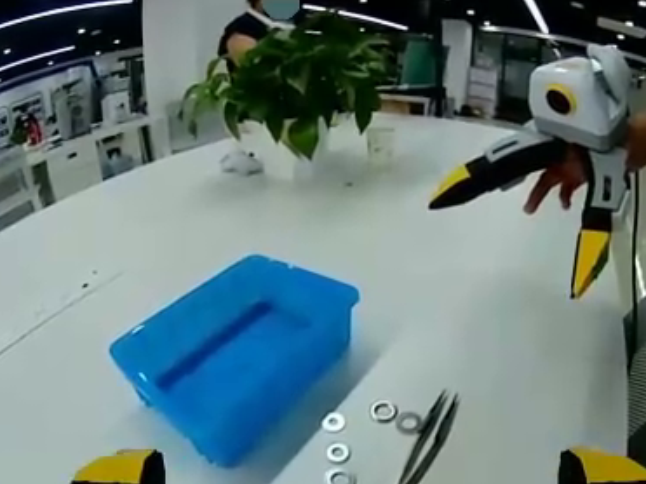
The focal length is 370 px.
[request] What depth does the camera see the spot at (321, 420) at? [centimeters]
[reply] 23.4cm
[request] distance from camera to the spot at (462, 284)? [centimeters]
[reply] 37.8cm
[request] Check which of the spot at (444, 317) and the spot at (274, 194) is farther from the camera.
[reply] The spot at (274, 194)
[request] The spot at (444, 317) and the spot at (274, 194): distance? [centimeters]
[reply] 42.4cm
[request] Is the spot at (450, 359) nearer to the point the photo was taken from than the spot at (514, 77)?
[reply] Yes
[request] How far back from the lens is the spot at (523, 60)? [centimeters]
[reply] 508.9cm
